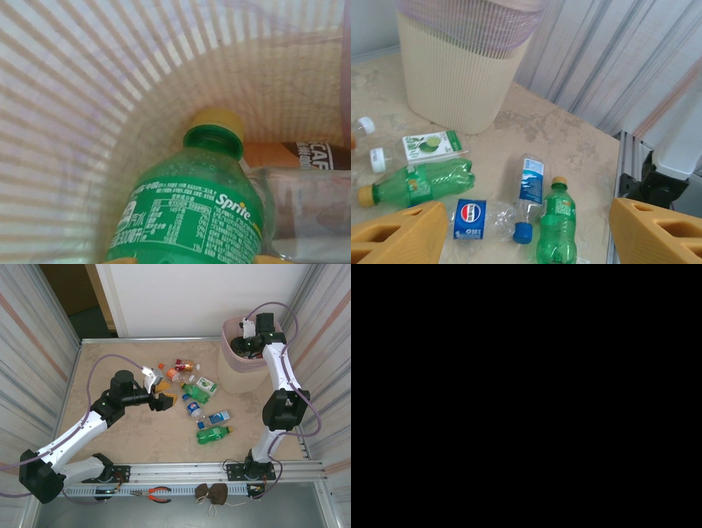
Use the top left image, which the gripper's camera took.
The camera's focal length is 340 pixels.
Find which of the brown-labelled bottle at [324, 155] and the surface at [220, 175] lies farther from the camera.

The brown-labelled bottle at [324, 155]

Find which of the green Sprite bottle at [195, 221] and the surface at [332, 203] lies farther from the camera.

The surface at [332, 203]

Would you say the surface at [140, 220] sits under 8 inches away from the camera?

Yes

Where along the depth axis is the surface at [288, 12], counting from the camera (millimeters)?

126 millimeters

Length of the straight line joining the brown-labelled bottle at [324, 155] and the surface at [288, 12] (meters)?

0.117 meters

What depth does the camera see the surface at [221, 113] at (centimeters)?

18.1 centimeters

